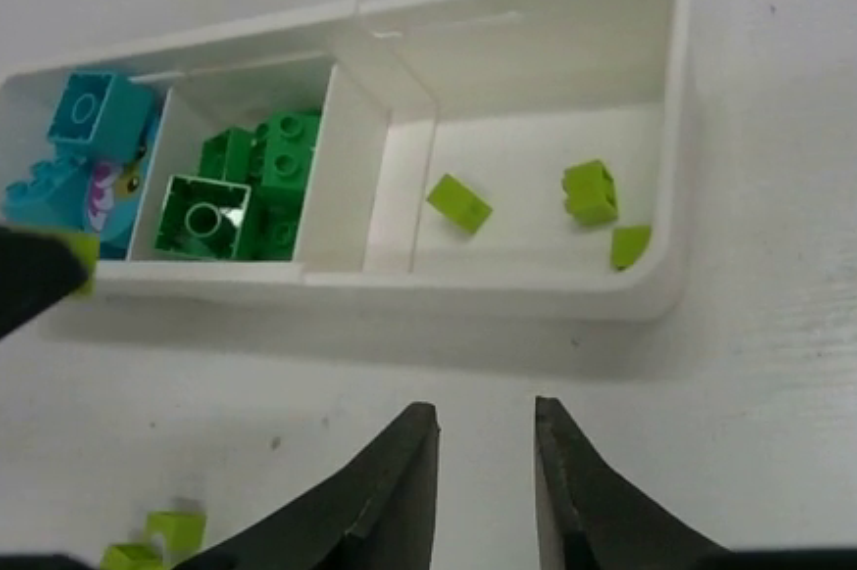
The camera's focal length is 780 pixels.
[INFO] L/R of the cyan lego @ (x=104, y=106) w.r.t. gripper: left
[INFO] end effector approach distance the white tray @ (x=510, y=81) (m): 0.164
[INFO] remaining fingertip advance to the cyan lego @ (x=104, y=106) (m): 0.179
